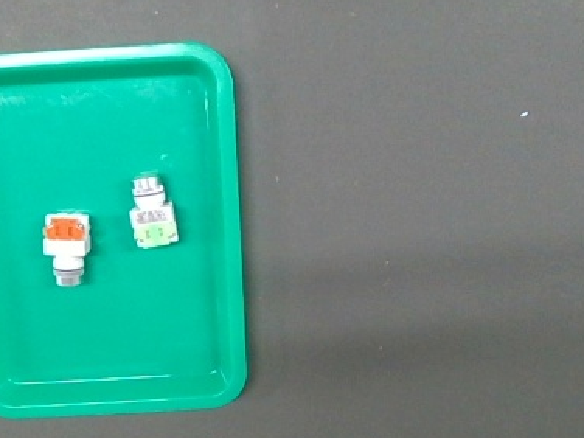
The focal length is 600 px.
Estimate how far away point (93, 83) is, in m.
0.526
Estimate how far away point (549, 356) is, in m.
0.597
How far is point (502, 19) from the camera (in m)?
0.512
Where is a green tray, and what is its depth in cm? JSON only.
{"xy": [38, 135], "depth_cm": 53.8}
